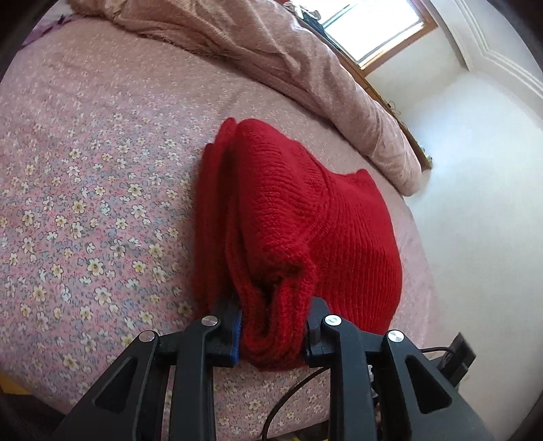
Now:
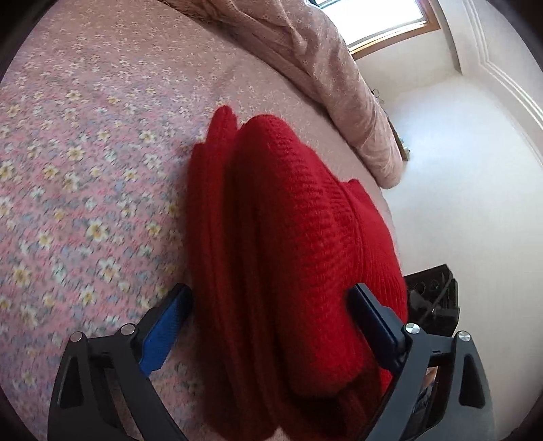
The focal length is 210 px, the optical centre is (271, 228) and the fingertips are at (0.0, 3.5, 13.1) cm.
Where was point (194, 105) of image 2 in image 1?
[204, 123]
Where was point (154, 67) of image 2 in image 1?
[173, 98]
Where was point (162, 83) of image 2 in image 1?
[180, 109]
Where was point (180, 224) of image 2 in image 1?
[190, 193]
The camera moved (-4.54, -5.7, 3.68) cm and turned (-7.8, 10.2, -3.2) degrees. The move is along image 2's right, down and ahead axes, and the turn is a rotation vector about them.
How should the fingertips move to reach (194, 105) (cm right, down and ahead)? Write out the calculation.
Match in image 1: (204, 123)
Lens distortion: large, but it mostly cancels out here
Corrected for the turn = (204, 123) rotated by (7.8, -10.2, 3.2) degrees = (160, 68)
Disparity in y = 68 - 105 = -37 px
Pixels from centre = 68 - 228 = -160 px
Depth = (focal length × move down - pixels from centre × move ahead) / disparity = (210 × (-5.7) - (-160) × 3.68) / (-37) = (-1197 - (-588.8)) / (-37) = -608.2 / (-37) = 16.4 cm
Right of the camera ≈ -7.4 cm
Down from the camera ≈ -11.6 cm
Offset = (right, down, depth) - fingertips = (-7.4, -11.6, 16.4) - (0.0, 3.5, 13.1) = (-7.4, -15.1, 3.3) cm
Between the fingers? no
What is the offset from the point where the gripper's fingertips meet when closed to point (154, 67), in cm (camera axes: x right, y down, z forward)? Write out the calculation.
Match in image 1: (173, 98)
Lens distortion: too large to triangulate
Estimated depth ≈ 13.6 cm
Right of the camera ≈ -11.7 cm
Down from the camera ≈ -16.0 cm
Offset = (right, down, depth) - fingertips = (-11.7, -16.0, 13.6) - (0.0, 3.5, 13.1) = (-11.7, -19.5, 0.5) cm
Between the fingers? no
